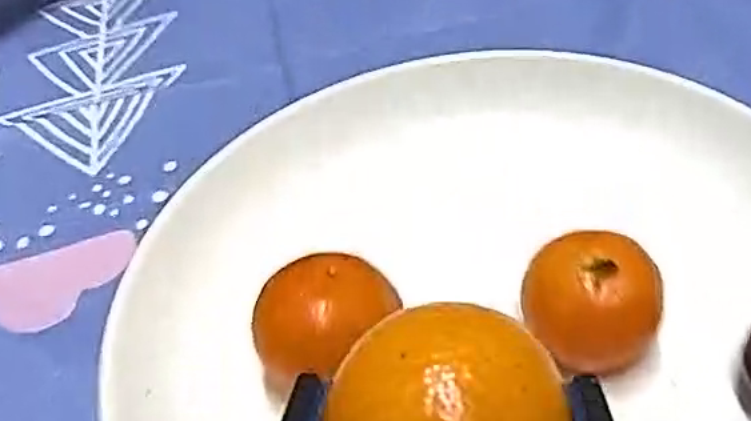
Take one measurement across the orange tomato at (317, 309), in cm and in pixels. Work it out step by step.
True size ≈ 4.3 cm
Opposite edges: (264, 363), (366, 261)
Size in the image = √((366 - 264)² + (363 - 261)²) = 144 px
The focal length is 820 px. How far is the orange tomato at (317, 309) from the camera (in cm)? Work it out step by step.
Distance = focal length · true size / size in the image = 820 · 4.3 / 144 = 24.5 cm
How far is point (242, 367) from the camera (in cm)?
26.0
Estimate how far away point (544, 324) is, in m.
0.24
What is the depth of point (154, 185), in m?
0.34
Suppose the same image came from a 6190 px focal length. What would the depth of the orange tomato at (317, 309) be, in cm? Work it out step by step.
Distance = focal length · true size / size in the image = 6190 · 4.3 / 144 = 184.8 cm
